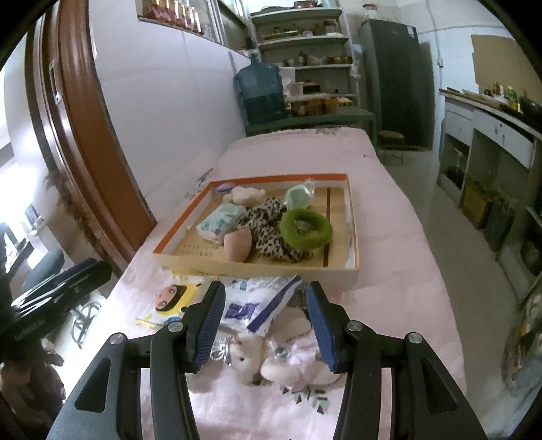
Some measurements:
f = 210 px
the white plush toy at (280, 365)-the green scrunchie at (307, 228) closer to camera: the white plush toy
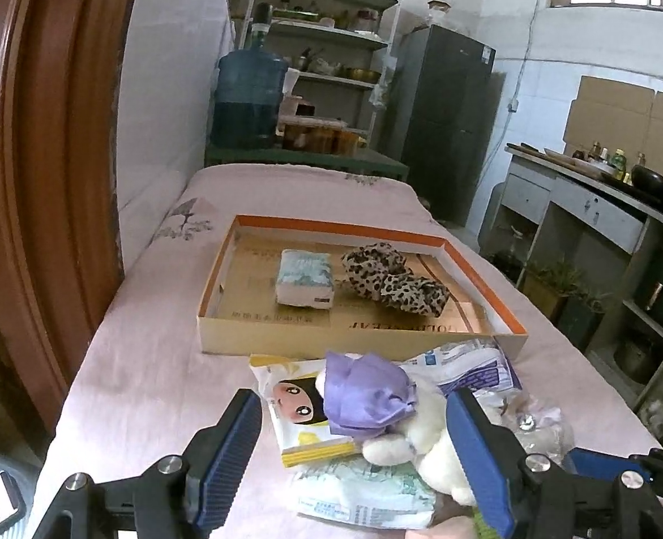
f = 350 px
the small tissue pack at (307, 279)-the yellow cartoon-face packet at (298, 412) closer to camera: the yellow cartoon-face packet
